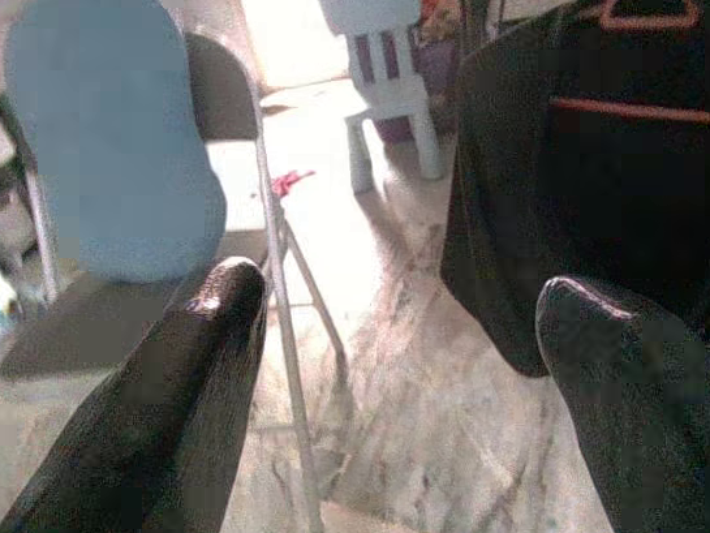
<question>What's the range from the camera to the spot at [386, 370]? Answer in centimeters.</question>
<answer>about 105.3 centimeters</answer>
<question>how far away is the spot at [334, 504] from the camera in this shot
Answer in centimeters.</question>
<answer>about 86.4 centimeters</answer>
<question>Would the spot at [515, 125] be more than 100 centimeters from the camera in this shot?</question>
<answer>no</answer>
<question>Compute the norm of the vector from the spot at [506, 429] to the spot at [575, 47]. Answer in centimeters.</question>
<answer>about 66.6 centimeters</answer>
